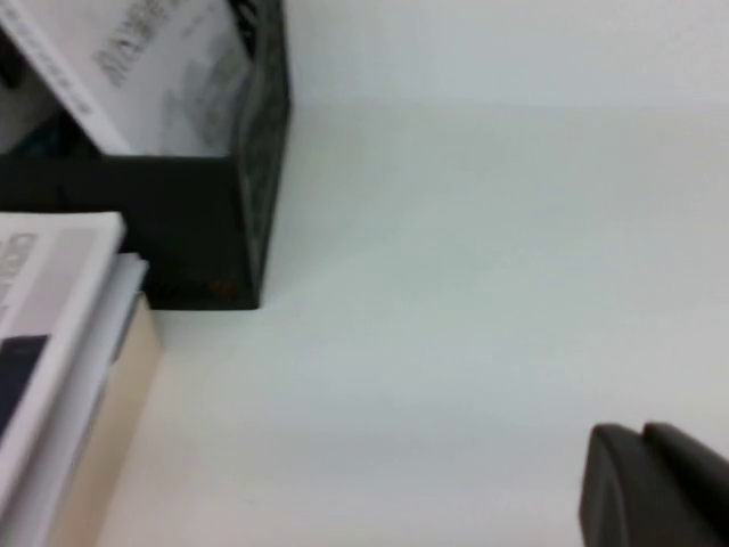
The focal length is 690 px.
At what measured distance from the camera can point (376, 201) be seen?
18.76 inches

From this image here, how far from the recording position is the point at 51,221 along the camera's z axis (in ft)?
1.09

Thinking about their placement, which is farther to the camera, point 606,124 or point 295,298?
point 606,124

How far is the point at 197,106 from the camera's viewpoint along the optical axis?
0.40 meters

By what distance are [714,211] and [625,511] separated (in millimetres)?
442

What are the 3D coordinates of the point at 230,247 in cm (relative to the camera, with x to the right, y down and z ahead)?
(-6.7, -2.1, 35.3)

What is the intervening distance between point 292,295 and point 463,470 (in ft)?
0.47

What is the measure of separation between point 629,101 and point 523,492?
1.313 ft

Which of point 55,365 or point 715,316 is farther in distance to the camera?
point 715,316

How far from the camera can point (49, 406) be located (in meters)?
0.26

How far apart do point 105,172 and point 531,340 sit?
0.23 metres

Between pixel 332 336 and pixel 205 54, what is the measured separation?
19.4cm

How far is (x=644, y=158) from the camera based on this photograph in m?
0.53

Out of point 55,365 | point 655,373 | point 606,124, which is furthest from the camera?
point 606,124

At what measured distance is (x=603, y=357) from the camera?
37.2 centimetres

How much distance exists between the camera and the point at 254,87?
376 millimetres

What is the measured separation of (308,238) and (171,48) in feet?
0.45

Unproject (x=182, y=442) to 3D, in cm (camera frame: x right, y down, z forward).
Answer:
(-8.4, 7.3, 32.7)

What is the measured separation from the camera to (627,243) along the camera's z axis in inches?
17.58

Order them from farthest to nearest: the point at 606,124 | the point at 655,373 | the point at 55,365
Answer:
1. the point at 606,124
2. the point at 655,373
3. the point at 55,365

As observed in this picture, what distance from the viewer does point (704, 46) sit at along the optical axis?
1.806ft

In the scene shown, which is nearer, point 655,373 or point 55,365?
point 55,365

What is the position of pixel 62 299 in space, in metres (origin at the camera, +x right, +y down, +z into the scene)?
(-0.126, 0.004, 0.291)
